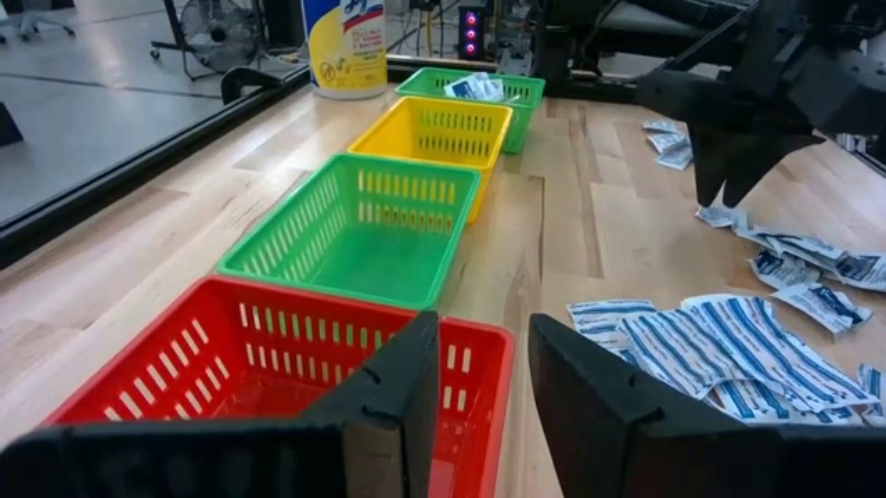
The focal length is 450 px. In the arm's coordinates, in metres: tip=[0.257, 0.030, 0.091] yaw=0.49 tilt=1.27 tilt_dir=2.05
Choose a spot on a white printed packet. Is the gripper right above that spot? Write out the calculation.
White printed packet: at (823, 303)
Going straight down, the gripper lands at: (469, 478)
Offset right in the picture ≈ 0.259 m
Offset up in the picture ≈ 0.153 m
Picture right, in the arm's axes = (cos(yaw), sin(yaw)) = (cos(0.49), sin(0.49)) = (0.882, 0.471)
Picture up, in the arm's axes = (-sin(yaw), cos(yaw)) = (-0.471, 0.882)
Move = offset right × picture right + offset up × picture up = 0.259 × (0.882, 0.471) + 0.153 × (-0.471, 0.882) = (0.156, 0.257) m
New position = tip + move = (0.257, 0.030) + (0.156, 0.257) = (0.413, 0.287) m
Length of the move = √(0.156² + 0.257²) = 0.301 m
Lined up (within 0.02 m)? 0.301 ≥ 0.02, so no
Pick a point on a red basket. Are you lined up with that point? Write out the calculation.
Red basket: at (254, 345)
Going straight down, the gripper lands at: (469, 478)
Offset right in the picture ≈ -0.114 m
Offset up in the picture ≈ 0.092 m
Picture right, in the arm's axes = (cos(yaw), sin(yaw)) = (cos(0.49), sin(0.49)) = (0.882, 0.471)
Picture up, in the arm's axes = (-sin(yaw), cos(yaw)) = (-0.471, 0.882)
Move = offset right × picture right + offset up × picture up = -0.114 × (0.882, 0.471) + 0.092 × (-0.471, 0.882) = (-0.144, 0.027) m
New position = tip + move = (0.257, 0.030) + (-0.144, 0.027) = (0.113, 0.057) m
Length of the move = √((-0.144)² + 0.027²) = 0.147 m
Lined up (within 0.02 m)? 0.147 ≥ 0.02, so no
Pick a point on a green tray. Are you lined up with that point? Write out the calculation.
Green tray: at (355, 241)
Going straight down, the gripper lands at: (469, 478)
Offset right in the picture ≈ -0.081 m
Offset up in the picture ≈ 0.224 m
Picture right, in the arm's axes = (cos(yaw), sin(yaw)) = (cos(0.49), sin(0.49)) = (0.882, 0.471)
Picture up, in the arm's axes = (-sin(yaw), cos(yaw)) = (-0.471, 0.882)
Move = offset right × picture right + offset up × picture up = -0.081 × (0.882, 0.471) + 0.224 × (-0.471, 0.882) = (-0.177, 0.159) m
New position = tip + move = (0.257, 0.030) + (-0.177, 0.159) = (0.080, 0.189) m
Length of the move = √((-0.177)² + 0.159²) = 0.238 m
Lined up (within 0.02 m)? 0.238 ≥ 0.02, so no
